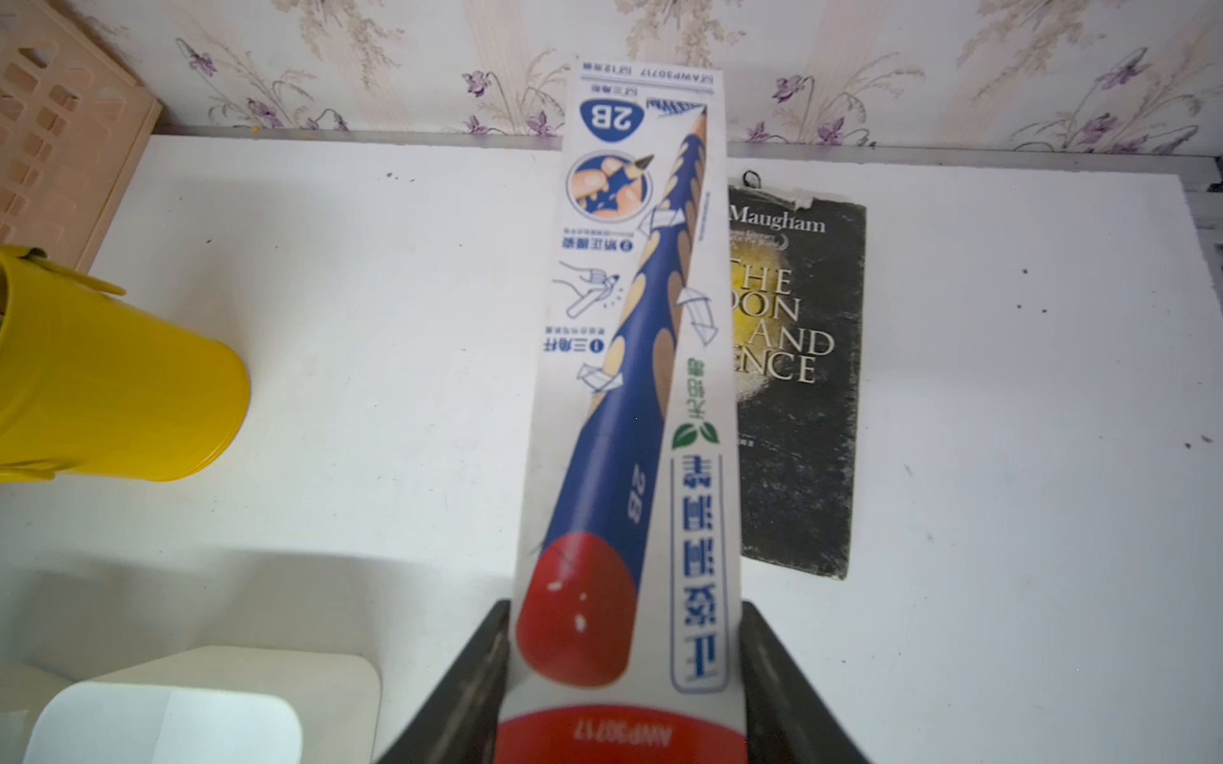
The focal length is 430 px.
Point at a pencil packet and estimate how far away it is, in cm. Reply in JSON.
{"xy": [626, 682], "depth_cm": 7.7}
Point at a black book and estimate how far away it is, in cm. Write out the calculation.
Location: (796, 247)
Edge pixels: (797, 204), (797, 568)
Apparent span = 568 − 204 = 364 px
Actual span ≈ 21.0 cm
Distance = focal length × actual span ÷ apparent span = 430 × 21.0 ÷ 364 = 24.8 cm
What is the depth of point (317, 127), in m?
0.38
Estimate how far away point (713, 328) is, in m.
0.11
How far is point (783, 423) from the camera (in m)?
0.25
